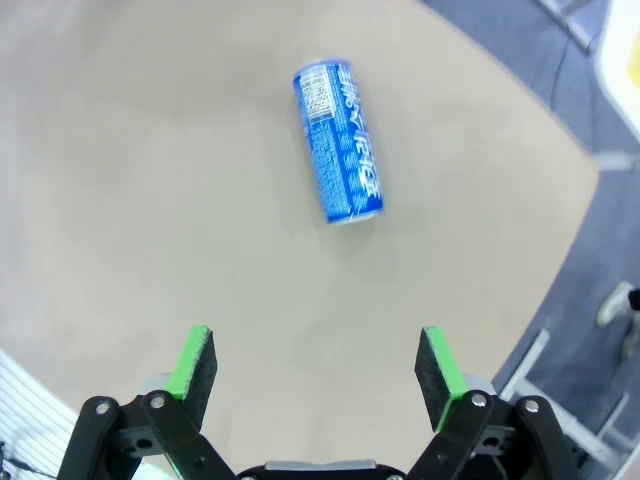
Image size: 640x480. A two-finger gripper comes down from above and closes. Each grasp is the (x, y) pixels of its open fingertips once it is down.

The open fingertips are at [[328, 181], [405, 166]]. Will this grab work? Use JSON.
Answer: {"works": false, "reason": "finger_hits_object"}

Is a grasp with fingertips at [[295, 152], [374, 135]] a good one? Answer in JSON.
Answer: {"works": true}

